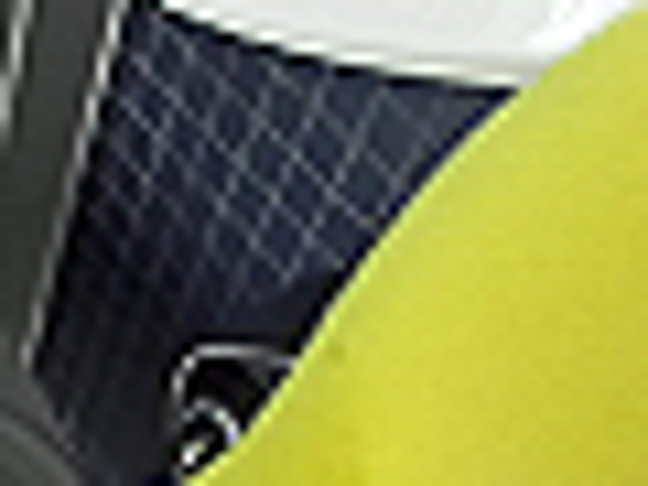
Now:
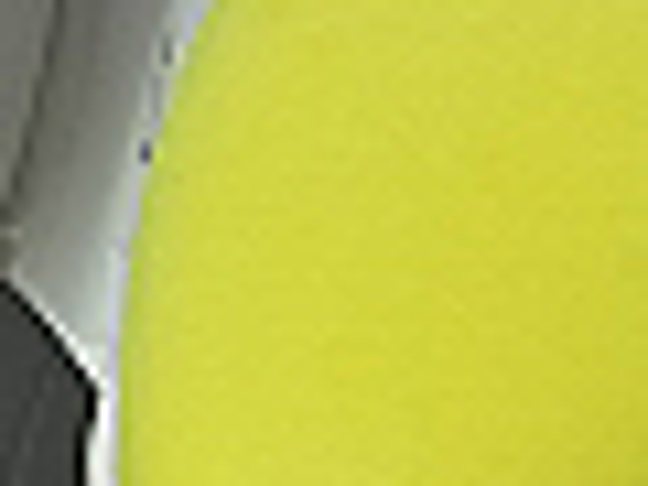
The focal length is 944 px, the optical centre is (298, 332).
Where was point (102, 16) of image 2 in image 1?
out of view
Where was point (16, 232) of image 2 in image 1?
out of view
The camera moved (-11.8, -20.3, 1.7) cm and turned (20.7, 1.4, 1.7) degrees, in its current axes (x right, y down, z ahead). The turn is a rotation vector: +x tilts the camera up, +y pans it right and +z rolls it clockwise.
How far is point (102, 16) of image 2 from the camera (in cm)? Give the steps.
Same point in image 1: out of view, so can't triangulate
Depth ≈ 38.1 cm
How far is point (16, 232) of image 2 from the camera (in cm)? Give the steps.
Same point in image 1: out of view, so can't triangulate
Depth ≈ 41.6 cm
